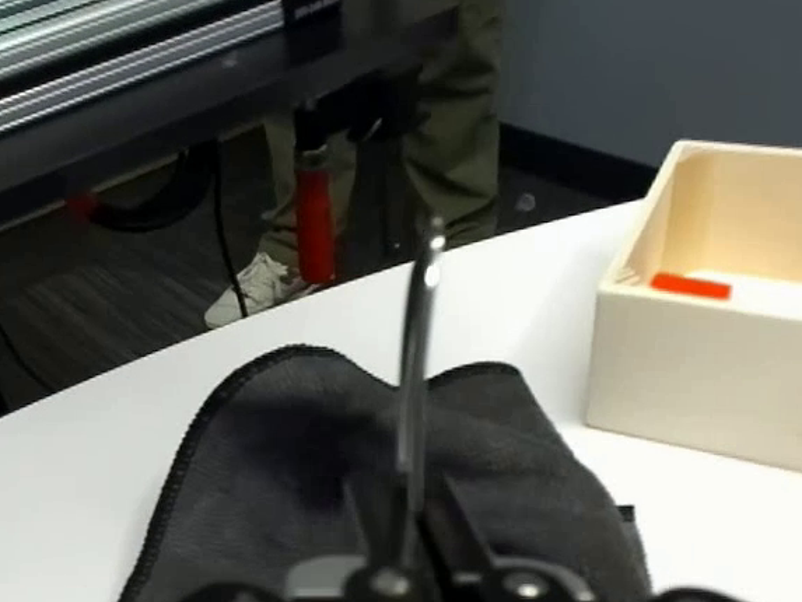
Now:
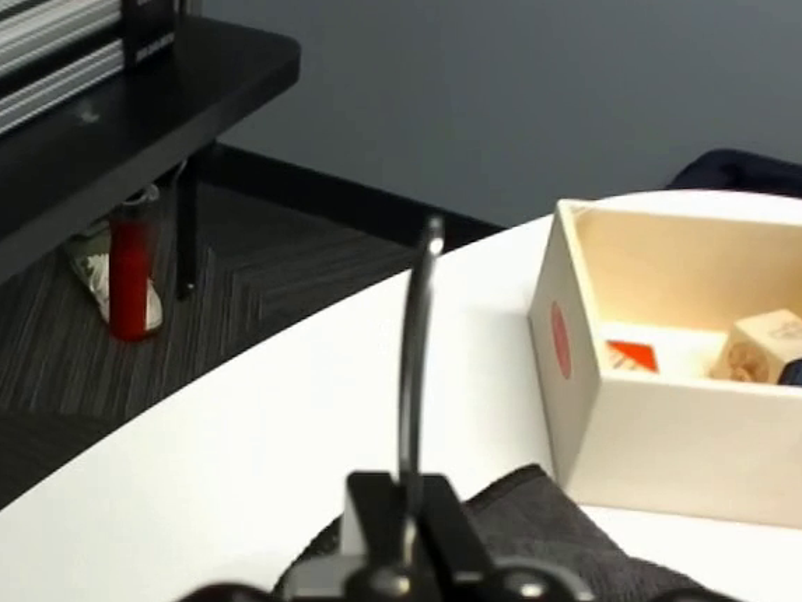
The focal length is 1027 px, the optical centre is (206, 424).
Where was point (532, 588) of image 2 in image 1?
on the gripper
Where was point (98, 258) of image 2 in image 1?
hidden
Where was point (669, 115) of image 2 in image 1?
out of view
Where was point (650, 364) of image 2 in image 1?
[718, 299]
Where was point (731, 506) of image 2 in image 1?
[758, 443]
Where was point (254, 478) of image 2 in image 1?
hidden
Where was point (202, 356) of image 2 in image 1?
hidden
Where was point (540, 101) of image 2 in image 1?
out of view
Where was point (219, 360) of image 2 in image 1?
hidden
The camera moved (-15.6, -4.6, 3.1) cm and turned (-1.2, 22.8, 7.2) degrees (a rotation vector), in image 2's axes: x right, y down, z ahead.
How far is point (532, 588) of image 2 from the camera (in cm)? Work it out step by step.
Same point in image 1: it moves with the camera, so can't triangulate
Depth by eye ~ 12.7 cm
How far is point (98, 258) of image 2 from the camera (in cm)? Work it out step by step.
Same point in image 1: hidden, so can't triangulate
Depth by eye ~ 186.0 cm
